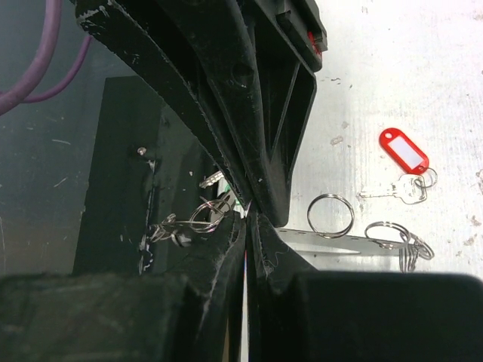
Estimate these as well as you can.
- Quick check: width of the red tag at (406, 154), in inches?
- 0.9 inches
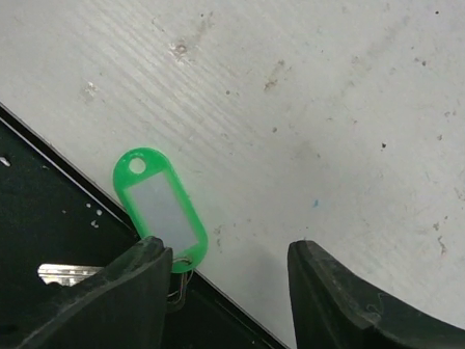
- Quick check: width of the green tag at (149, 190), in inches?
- 0.9 inches
